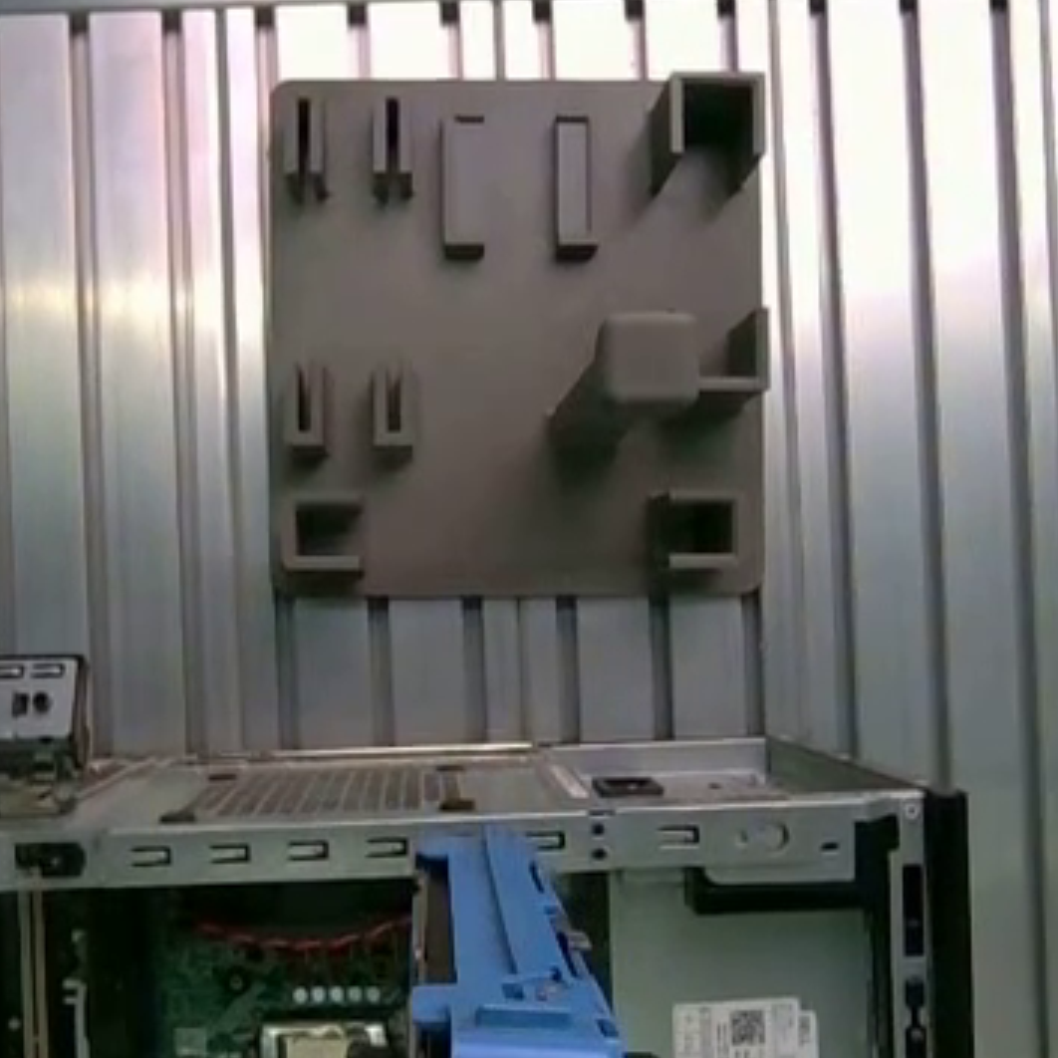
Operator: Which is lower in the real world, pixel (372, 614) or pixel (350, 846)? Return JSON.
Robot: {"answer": "pixel (372, 614)"}
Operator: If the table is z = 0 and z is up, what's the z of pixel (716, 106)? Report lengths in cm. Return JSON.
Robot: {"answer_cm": 2.8}
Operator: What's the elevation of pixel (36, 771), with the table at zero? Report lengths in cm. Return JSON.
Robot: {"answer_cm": 12.5}
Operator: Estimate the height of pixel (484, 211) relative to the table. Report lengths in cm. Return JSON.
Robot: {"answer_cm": 1.7}
